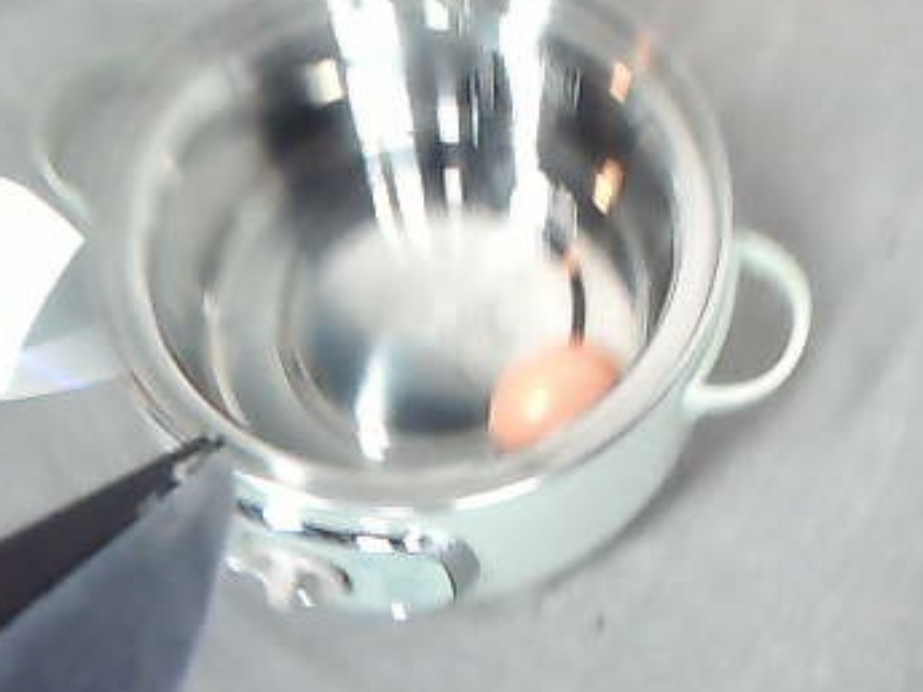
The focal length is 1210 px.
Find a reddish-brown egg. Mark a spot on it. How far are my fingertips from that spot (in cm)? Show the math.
Where the fingertips would meet: pixel (626, 468), depth: about 13.4 cm
Reddish-brown egg: pixel (554, 390), depth: about 46.6 cm
Ahead = object depth - fingertip depth = 46.6 - 13.4 = 33.2 cm
Right of the fingertips: about -2.8 cm
Down from the fingertips: about 3.4 cm
Total distance = sqrt(ahead^2 + right^2 + down^2) = sqrt(33.2^2 + (-2.8)^2 + 3.4^2) = 33.5 cm
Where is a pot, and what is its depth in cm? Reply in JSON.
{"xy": [583, 524], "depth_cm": 46.5}
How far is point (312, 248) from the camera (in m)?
0.56
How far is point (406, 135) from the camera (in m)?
0.55
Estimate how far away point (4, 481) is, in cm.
53.1
